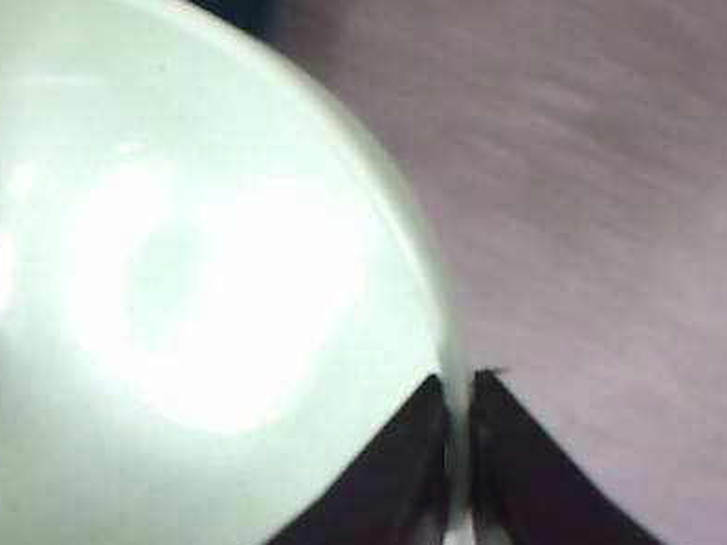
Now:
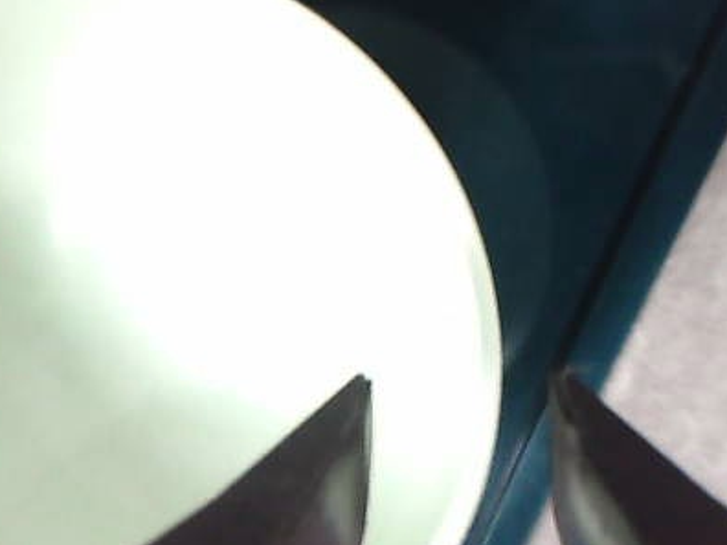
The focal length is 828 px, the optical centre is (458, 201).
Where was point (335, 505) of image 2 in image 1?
on the gripper
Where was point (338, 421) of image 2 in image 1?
on the gripper
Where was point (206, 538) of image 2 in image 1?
on the gripper
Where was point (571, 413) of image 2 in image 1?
on the gripper
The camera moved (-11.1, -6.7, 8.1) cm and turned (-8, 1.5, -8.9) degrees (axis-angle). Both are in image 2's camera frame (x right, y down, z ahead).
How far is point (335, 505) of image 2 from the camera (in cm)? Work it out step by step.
Match in image 1: it moves with the camera, so can't triangulate
Depth by eye ≈ 9.6 cm
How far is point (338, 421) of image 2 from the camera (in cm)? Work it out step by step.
Match in image 1: it moves with the camera, so can't triangulate
Depth by eye ≈ 10.7 cm
